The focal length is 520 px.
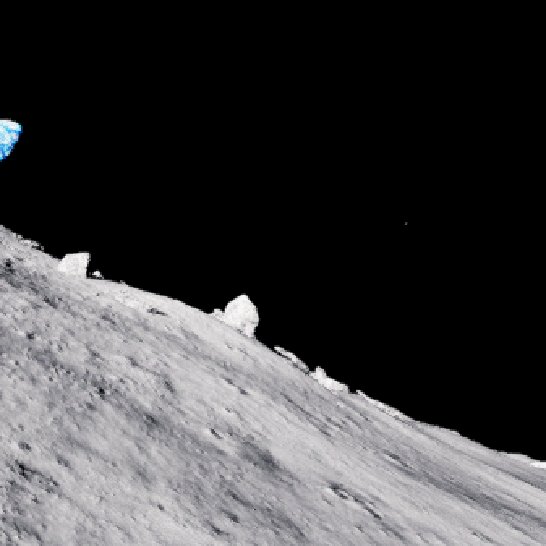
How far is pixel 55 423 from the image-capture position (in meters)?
12.6

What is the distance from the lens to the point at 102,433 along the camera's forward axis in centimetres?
1327

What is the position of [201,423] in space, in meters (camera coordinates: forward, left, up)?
(17.78, 2.55, -5.48)

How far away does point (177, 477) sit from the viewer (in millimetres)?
12440

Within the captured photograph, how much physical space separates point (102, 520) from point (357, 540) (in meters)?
7.23

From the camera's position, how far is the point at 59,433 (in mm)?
12136

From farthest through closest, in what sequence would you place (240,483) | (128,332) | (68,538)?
(128,332) → (240,483) → (68,538)

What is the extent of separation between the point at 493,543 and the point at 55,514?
52.1 ft

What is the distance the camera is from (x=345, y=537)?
42.6 ft

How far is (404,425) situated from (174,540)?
37894 millimetres

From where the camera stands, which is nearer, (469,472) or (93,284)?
(469,472)

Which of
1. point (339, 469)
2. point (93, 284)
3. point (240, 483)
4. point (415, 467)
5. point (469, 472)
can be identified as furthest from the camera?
point (93, 284)

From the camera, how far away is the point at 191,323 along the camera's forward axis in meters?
39.2

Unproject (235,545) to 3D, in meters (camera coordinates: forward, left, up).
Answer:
(10.22, 0.78, -5.82)

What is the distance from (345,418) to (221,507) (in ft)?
70.4

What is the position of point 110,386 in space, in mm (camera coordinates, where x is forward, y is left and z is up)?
(17674, 5783, -4124)

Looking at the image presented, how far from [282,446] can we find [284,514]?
252 inches

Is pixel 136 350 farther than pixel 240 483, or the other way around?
pixel 136 350

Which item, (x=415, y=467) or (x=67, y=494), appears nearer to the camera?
(x=67, y=494)

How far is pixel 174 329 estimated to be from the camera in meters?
35.6

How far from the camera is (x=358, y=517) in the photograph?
1483cm

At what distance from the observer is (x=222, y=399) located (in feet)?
74.4

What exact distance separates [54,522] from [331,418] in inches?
924
